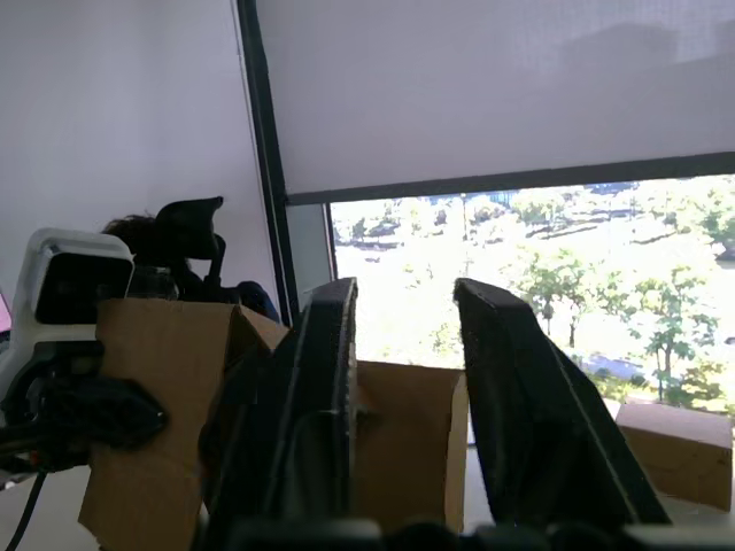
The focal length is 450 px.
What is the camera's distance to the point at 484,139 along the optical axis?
2.607ft

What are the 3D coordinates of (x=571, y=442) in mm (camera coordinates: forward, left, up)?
(63, -29, -24)

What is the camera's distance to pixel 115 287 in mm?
241

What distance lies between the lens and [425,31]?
2.561ft

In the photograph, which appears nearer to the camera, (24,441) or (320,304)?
(320,304)

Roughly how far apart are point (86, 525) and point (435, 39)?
80.9 cm

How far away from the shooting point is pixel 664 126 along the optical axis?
65.8cm

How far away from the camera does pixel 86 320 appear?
23.5 cm

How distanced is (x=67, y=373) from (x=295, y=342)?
187 millimetres

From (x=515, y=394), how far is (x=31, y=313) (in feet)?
0.79

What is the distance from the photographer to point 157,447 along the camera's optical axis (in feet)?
0.59

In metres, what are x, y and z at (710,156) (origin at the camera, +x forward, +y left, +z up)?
(0.640, -0.493, 0.165)

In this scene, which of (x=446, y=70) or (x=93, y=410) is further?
(x=446, y=70)

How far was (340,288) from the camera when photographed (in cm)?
9.8

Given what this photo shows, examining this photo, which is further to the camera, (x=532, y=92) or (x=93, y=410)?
(x=532, y=92)

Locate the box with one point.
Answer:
(408, 449)

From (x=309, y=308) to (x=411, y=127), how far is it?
82.1cm

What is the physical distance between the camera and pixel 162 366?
0.19m
